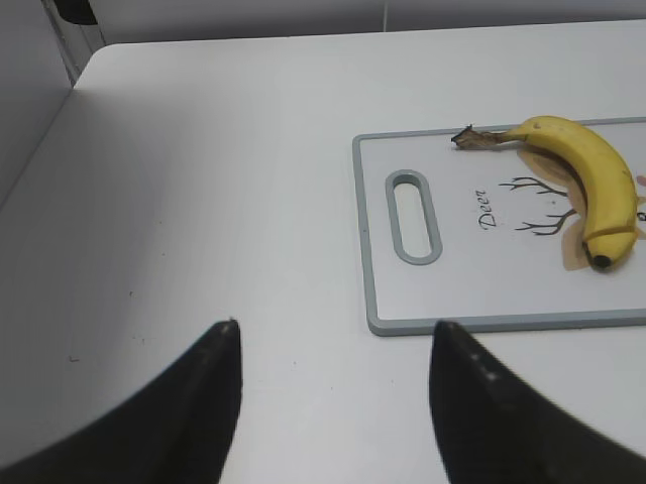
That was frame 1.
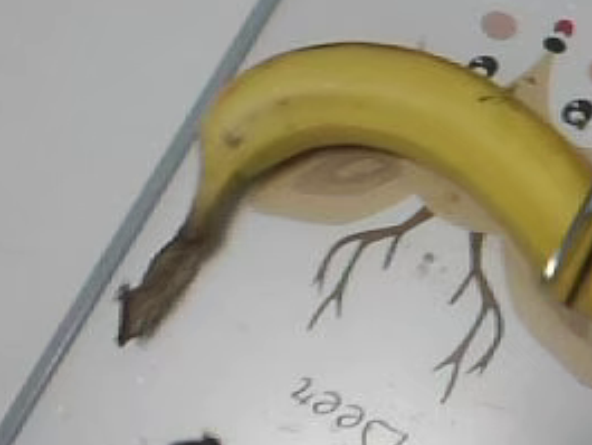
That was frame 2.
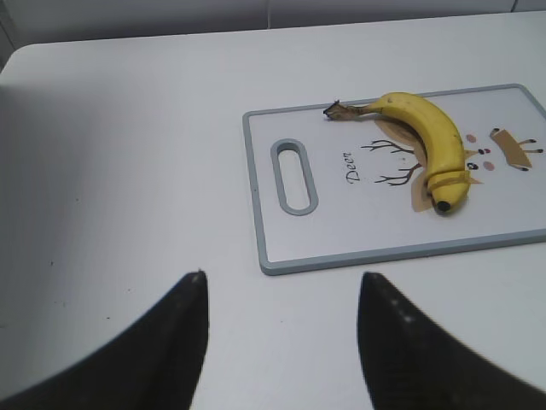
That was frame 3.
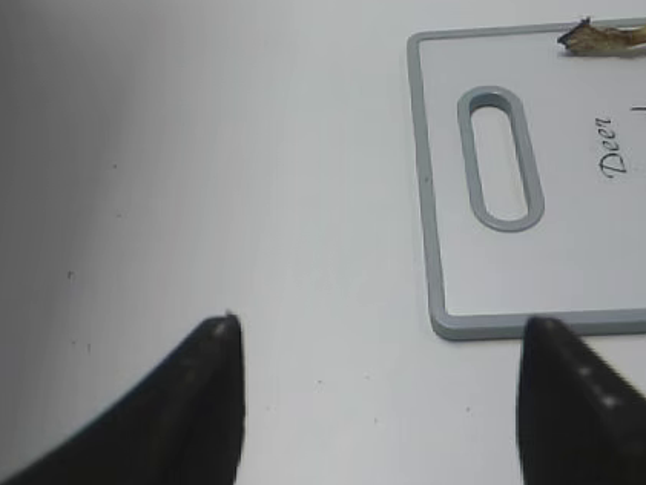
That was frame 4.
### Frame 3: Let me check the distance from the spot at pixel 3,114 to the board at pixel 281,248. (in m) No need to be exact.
0.40 meters

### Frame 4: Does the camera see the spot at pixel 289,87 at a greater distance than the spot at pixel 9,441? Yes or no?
yes

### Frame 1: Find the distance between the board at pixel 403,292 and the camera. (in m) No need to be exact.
0.39 meters

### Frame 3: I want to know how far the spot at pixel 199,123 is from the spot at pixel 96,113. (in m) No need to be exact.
0.13 meters

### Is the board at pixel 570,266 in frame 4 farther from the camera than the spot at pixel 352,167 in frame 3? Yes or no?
no

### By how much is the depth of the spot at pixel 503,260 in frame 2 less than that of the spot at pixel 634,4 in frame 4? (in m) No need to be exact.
0.14 meters

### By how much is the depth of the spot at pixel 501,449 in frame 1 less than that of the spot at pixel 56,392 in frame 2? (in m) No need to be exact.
0.32 meters

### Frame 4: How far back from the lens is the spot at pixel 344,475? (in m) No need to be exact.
0.34 meters

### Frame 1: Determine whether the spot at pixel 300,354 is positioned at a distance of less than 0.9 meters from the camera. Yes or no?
yes

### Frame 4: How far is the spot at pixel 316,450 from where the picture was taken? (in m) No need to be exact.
0.35 meters

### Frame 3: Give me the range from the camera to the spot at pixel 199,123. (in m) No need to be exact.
0.51 meters

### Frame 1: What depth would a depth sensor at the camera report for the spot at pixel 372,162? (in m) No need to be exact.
0.49 meters

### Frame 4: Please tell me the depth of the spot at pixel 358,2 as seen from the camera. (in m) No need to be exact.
0.53 meters

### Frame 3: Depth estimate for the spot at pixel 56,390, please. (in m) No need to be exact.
0.07 meters

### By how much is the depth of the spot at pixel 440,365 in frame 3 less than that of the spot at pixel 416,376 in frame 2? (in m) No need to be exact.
0.29 meters

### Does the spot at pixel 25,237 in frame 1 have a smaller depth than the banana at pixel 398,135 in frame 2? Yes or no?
no

